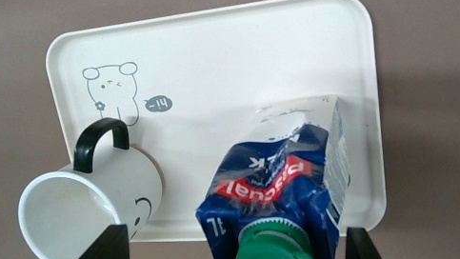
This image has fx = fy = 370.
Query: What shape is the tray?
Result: Rectangular with rounded corners
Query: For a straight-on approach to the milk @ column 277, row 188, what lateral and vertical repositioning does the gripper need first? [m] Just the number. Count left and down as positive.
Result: [-0.016, -0.021]
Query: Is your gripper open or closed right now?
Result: My gripper is open.
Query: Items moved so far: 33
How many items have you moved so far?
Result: 33 items
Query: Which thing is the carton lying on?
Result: The carton is on the white tray.
